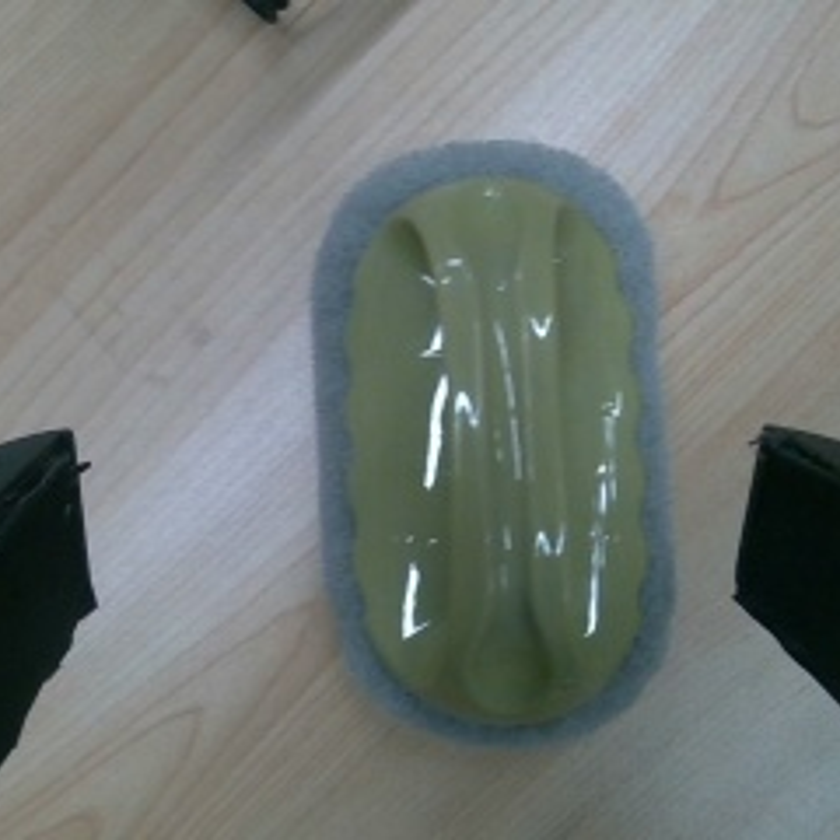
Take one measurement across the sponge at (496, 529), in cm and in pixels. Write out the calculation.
Physical span ≈ 14.9 cm
Endpoints: (477, 145), (507, 743)
Span in pixels = sqrt((507 - 477)^2 + (743 - 145)^2) = 599 px
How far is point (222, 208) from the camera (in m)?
0.205
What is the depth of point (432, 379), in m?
0.155
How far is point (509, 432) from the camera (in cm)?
15.0
